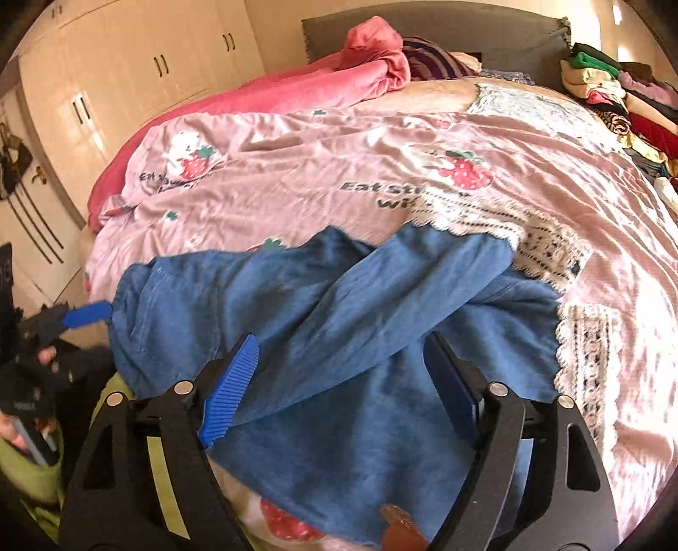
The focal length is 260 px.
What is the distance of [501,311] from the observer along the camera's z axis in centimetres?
16.4

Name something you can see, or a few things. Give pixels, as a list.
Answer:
- lace-edged cloth (547,254)

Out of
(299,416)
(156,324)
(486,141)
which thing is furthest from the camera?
(486,141)

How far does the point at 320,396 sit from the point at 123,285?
0.874ft

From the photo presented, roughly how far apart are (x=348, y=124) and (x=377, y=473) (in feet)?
1.99

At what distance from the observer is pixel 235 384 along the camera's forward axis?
3.40 inches

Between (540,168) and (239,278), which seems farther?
(540,168)

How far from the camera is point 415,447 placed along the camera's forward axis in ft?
0.41

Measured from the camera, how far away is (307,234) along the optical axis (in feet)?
0.95

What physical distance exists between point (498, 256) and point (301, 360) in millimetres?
171

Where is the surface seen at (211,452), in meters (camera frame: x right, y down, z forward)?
(-0.099, 0.142, 0.148)

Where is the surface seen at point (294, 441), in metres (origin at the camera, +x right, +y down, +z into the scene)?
(-0.030, 0.114, 0.146)

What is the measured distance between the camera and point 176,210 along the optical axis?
0.44m

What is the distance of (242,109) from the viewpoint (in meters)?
0.61

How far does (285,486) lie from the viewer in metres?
0.13

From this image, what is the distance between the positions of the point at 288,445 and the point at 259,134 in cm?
61.4

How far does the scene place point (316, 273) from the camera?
23.2 centimetres

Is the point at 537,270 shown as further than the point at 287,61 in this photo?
No
